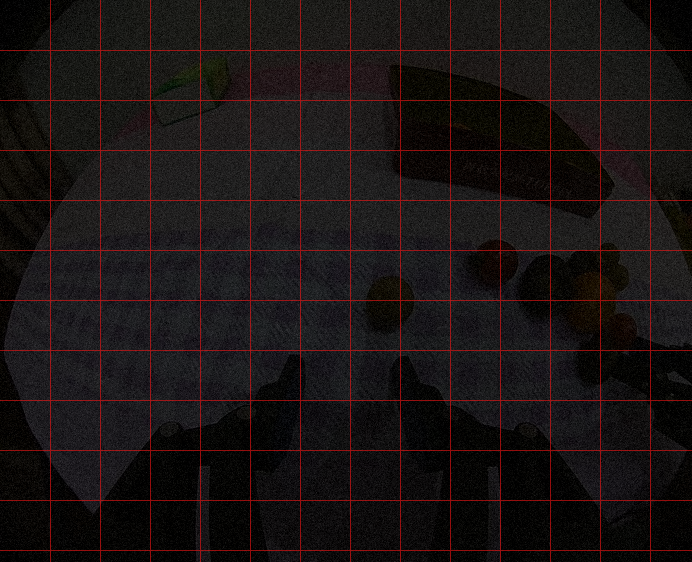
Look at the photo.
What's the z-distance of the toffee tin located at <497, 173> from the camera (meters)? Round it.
Roughly 0.17 m.
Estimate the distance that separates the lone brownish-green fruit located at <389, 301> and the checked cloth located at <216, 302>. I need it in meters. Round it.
Roughly 0.10 m in a straight line.
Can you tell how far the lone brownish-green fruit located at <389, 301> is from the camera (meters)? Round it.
It's roughly 0.12 m from the lens.
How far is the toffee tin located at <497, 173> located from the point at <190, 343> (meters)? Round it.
Somewhere around 0.25 m.
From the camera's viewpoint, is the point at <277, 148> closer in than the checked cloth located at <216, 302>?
No
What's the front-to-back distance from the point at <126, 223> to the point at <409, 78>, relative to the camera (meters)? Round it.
The point at <409, 78> is 0.06 m farther back.
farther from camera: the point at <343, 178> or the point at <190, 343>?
The point at <343, 178> sits farther back.
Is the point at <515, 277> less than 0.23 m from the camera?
Yes
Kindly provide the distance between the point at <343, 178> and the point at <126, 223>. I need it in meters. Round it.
~0.21 m
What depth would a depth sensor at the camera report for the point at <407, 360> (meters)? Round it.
It's roughly 0.11 m from the lens.
